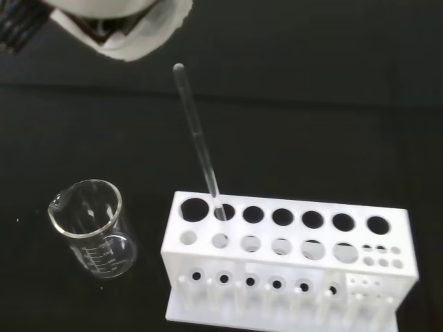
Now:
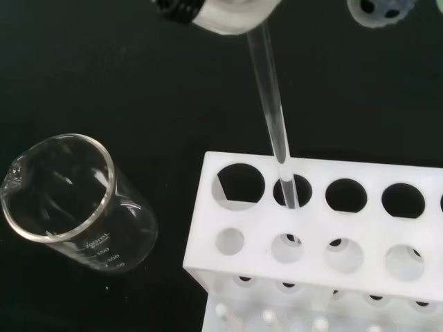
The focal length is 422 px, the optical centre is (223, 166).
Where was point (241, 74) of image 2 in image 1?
[197, 155]
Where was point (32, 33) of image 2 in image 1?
[49, 122]
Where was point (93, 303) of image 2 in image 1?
[89, 299]
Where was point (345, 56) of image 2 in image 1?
[263, 148]
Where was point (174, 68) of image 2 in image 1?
[152, 150]
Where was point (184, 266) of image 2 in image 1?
[161, 252]
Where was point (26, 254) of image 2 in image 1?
[41, 269]
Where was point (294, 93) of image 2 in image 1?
[231, 168]
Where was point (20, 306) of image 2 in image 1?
[35, 303]
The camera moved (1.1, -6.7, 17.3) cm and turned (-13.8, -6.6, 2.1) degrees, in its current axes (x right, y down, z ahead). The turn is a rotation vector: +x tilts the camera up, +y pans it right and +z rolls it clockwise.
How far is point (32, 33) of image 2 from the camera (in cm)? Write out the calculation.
Same point in image 1: (49, 122)
Lens distortion: small
Corrected for the turn = (49, 122) rotated by (13.8, 6.6, -2.1) degrees = (93, 24)
Disparity in x = 93 − 32 = 61 px
Pixels from centre = 93 − 223 = -130 px
Depth = (focal length × move right − pixels from centre × move ahead) / disparity = (422 × 1.1 − (-130) × 17.3) / 61 = (464.2 − (-2249)) / 61 = 2713.2 / 61 = 44.5 cm
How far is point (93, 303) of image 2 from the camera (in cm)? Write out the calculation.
Same point in image 1: (89, 299)
Lens distortion: small
Corrected for the turn = (89, 299) rotated by (13.8, 6.6, -2.1) degrees = (148, 195)
Disparity in y = 195 − 303 = -108 px
Pixels from centre = 195 − 166 = 29 px
Depth = (focal length × move down − pixels from centre × move ahead) / disparity = (422 × (-6.7) − 29 × 17.3) / (-108) = (-2827.4 − 501.7) / (-108) = -3329.1 / (-108) = 30.8 cm
